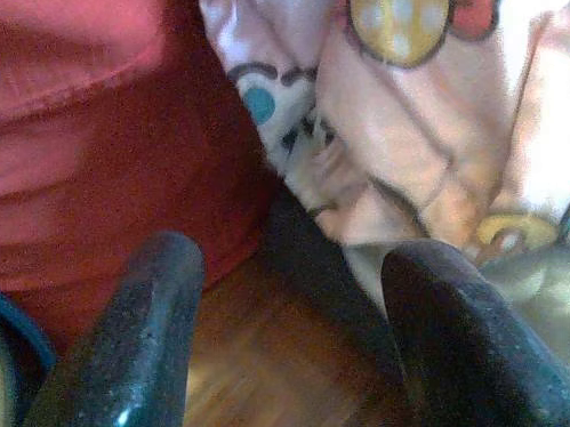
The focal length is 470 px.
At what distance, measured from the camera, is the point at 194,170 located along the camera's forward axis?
465 millimetres

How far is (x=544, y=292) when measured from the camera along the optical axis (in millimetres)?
313

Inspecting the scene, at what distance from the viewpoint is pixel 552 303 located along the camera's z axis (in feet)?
1.03

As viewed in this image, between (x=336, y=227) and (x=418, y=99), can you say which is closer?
(x=418, y=99)

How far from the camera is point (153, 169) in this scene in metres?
0.41

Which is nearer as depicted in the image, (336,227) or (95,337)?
(95,337)

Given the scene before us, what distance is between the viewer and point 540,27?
25.0 centimetres

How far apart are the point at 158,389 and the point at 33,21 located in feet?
0.73

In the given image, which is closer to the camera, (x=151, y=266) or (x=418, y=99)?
(x=151, y=266)

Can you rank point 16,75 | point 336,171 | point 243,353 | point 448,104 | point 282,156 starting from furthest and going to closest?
1. point 243,353
2. point 282,156
3. point 336,171
4. point 448,104
5. point 16,75

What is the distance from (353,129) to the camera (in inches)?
11.08

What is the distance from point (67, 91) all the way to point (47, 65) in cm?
2.9

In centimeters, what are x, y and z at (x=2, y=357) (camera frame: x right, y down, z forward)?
(-25.5, 13.0, 39.4)

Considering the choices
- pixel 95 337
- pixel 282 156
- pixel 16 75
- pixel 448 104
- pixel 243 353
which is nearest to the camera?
pixel 95 337

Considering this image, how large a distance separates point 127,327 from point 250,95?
24.9 centimetres

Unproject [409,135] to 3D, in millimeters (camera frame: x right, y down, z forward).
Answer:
(72, -46, 276)

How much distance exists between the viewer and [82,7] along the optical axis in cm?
23.8

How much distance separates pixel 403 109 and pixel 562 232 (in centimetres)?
11.1

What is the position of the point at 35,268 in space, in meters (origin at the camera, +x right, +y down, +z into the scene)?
(-0.223, 0.049, 0.396)

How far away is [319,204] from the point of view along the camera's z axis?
1.181ft

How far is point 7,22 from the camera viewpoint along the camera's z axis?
0.21 metres

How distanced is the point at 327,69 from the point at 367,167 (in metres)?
0.06
